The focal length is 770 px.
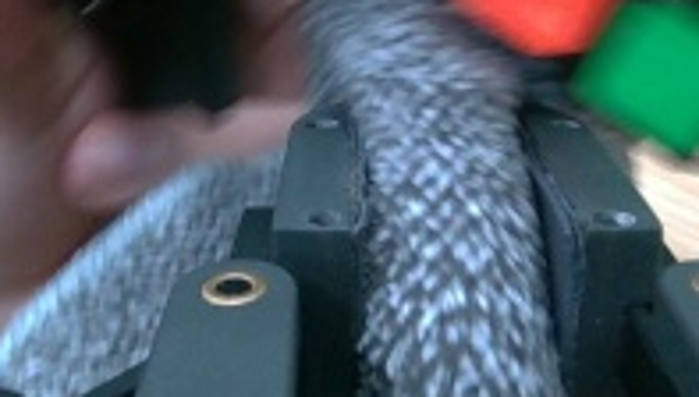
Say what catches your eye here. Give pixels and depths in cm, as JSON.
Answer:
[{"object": "cloth", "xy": [455, 299], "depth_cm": 7.5}]

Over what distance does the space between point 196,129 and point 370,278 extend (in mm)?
82

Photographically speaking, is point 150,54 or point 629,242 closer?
point 629,242

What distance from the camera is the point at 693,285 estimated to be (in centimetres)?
7.2

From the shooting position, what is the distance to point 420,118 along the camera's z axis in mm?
86

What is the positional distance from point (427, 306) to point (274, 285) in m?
0.01

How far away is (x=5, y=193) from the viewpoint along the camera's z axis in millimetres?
170

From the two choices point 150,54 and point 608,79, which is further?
point 150,54

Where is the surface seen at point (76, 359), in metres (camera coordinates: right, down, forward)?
(-0.032, 0.019, 0.093)

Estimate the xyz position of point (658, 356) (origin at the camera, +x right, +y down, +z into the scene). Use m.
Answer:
(0.027, 0.014, 0.069)

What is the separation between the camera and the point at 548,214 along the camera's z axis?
81mm

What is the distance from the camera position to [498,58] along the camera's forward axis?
0.298ft

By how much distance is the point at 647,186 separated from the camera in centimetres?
30.2

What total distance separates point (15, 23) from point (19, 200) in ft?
0.19

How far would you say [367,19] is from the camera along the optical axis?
3.71 inches

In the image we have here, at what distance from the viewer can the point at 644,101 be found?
0.09 meters

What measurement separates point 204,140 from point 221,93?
10mm

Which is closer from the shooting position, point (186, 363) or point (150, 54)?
point (186, 363)
